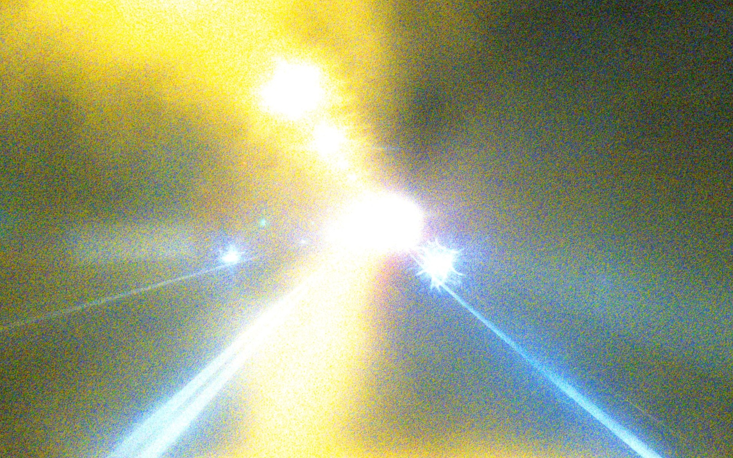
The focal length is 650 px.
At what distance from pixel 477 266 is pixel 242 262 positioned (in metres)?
9.33

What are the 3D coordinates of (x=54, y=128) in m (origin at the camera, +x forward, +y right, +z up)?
(18.37, -8.77, 2.68)

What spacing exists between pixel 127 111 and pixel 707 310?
18.6 meters

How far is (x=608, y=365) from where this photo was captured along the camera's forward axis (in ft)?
21.3

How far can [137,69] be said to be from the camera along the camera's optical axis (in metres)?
15.1

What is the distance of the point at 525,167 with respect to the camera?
15286 millimetres

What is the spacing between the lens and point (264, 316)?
10.5 m

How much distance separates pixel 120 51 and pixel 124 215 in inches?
476

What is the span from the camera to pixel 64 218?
1990 cm

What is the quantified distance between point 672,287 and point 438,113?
15.0 metres

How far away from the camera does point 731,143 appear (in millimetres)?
6632

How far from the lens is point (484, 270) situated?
1967 cm

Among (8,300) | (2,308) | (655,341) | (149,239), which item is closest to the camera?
(655,341)

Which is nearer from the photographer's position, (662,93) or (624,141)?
(662,93)

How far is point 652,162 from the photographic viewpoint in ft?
27.4

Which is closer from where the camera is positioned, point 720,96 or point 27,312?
point 720,96

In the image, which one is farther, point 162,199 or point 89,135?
point 162,199

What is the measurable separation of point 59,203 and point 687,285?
58.4ft

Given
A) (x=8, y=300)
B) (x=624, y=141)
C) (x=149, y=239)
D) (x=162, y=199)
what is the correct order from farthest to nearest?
(x=162, y=199) → (x=149, y=239) → (x=8, y=300) → (x=624, y=141)

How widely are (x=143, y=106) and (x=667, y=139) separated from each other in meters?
16.4

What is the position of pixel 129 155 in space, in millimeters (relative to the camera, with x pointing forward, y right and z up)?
(24403, -8868, 2594)

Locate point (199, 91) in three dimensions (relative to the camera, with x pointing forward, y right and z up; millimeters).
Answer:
(18123, -4637, 3642)

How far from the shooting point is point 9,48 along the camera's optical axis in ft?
44.0
